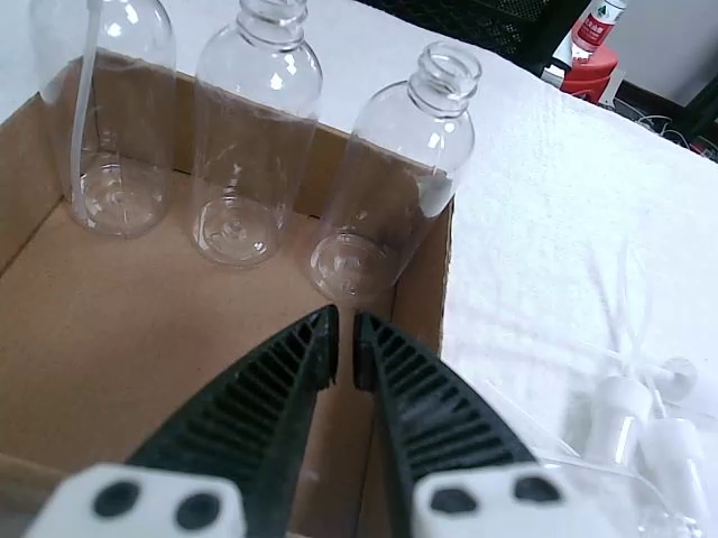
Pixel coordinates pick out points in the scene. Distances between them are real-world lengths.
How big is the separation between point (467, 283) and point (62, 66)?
0.671ft

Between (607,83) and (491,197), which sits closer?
(491,197)

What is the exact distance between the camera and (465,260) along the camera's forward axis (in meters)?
0.29

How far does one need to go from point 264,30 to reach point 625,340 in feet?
0.82

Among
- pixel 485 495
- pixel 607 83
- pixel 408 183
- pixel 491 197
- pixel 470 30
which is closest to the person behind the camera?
pixel 485 495

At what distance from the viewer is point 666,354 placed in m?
0.29

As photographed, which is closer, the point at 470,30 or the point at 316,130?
the point at 316,130

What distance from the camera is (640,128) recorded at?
1.541 ft

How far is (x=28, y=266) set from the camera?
20.0cm

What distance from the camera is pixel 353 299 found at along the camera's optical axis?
0.765 ft

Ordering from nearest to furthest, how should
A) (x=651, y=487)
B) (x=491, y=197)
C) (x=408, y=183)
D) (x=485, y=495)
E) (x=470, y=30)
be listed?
(x=485, y=495) → (x=408, y=183) → (x=651, y=487) → (x=491, y=197) → (x=470, y=30)

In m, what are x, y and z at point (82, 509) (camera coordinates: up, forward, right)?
(-0.034, 0.072, -0.040)

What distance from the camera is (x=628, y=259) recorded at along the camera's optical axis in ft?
1.11

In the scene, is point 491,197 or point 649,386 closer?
point 649,386

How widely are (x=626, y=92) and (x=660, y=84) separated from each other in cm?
10.5

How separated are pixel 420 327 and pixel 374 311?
4.7 cm

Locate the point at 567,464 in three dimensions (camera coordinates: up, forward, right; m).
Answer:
(-0.086, 0.224, 0.088)

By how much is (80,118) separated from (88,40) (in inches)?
1.32

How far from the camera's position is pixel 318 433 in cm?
19.9

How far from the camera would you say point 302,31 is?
162 mm

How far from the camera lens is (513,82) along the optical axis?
44.3cm

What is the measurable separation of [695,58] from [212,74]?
1985 mm

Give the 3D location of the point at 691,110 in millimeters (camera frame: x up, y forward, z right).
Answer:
(557, 1773, 1132)
